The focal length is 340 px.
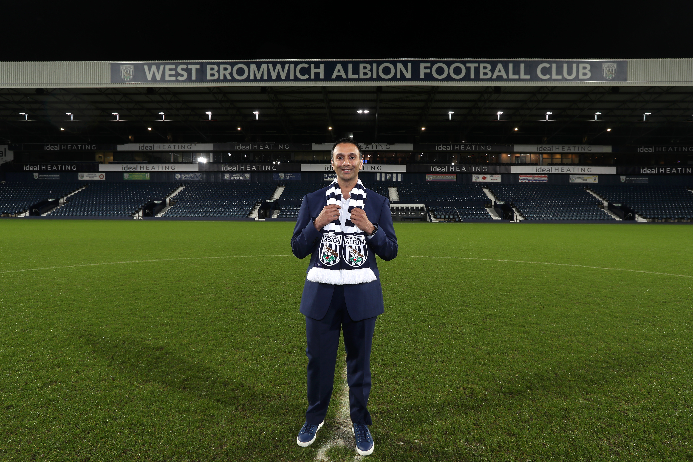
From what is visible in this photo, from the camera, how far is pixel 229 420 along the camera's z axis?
2.53m

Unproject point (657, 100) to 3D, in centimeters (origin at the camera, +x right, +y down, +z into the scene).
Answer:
(2594, -1090, 2819)

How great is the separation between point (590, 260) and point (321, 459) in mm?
10376

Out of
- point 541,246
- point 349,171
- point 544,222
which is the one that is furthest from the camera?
point 544,222

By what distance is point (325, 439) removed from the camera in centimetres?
237

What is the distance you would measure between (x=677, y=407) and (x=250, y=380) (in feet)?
11.6

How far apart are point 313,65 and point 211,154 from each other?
69.0ft

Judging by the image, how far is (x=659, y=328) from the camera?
4383 millimetres

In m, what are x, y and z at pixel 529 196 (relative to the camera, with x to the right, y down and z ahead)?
(19.96, -3.78, 36.94)

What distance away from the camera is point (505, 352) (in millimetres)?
3691

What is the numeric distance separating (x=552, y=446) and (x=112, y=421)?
3.12 meters

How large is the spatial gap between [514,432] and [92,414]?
312cm

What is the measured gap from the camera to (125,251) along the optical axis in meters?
10.9

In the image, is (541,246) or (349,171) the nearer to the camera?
(349,171)

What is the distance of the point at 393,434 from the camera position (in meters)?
2.40

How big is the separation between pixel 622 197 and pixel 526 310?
41.0 meters

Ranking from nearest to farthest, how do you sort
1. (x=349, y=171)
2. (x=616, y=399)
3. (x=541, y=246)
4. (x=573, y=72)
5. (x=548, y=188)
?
(x=349, y=171), (x=616, y=399), (x=541, y=246), (x=573, y=72), (x=548, y=188)

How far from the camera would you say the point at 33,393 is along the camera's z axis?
9.20 feet

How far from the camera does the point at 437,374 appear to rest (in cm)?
321

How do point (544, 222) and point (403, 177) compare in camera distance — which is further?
point (403, 177)

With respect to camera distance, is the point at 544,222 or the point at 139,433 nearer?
the point at 139,433

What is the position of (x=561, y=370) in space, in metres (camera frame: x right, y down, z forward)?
(2.10, 1.36, 3.30)

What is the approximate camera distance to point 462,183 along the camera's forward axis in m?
39.9
